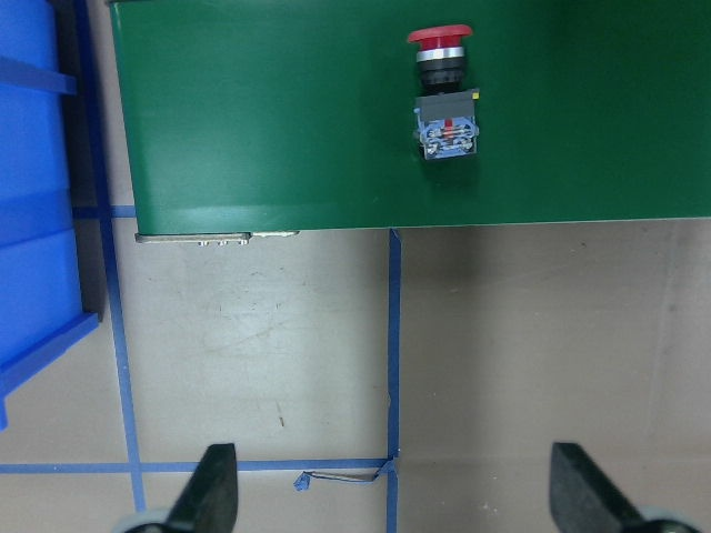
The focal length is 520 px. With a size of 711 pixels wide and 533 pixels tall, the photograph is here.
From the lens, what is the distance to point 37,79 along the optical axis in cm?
34.7

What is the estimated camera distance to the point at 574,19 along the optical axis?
13.13 inches

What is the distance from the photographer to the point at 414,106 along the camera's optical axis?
0.324 meters

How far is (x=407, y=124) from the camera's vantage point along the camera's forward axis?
1.136 feet

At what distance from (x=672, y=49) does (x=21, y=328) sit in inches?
18.76

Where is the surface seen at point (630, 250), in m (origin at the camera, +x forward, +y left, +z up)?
(0.441, -0.233, 0.016)

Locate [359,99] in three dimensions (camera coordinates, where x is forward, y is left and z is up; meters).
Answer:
(0.342, -0.001, 0.112)

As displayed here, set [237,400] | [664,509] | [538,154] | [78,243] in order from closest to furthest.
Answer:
[538,154]
[78,243]
[237,400]
[664,509]

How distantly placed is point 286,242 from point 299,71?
0.146m

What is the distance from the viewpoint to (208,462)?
132 mm

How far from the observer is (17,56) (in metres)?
0.337

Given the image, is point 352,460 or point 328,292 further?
point 352,460

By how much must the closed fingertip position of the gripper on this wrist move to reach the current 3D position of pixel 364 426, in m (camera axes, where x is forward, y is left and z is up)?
(0.315, 0.006, -0.089)

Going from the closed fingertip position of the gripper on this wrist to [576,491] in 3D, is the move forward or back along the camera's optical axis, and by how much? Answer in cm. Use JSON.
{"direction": "back", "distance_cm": 3.2}

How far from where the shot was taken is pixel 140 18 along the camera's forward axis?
326mm

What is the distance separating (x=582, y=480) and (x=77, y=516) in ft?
1.718

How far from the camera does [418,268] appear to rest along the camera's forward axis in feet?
1.450

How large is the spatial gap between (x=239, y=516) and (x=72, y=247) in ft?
0.958

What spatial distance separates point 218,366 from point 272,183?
19.2 centimetres

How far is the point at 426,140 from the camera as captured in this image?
320mm

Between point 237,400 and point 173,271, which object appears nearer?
point 173,271

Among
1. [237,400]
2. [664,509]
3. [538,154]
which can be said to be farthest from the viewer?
[664,509]

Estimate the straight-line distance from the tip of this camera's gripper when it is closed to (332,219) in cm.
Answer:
22.0

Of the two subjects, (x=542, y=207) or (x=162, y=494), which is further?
(x=162, y=494)

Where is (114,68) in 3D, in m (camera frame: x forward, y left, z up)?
(0.398, 0.189, 0.155)

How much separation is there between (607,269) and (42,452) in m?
0.535

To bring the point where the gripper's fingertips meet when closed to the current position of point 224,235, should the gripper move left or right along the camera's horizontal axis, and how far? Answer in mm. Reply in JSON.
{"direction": "left", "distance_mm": 106}
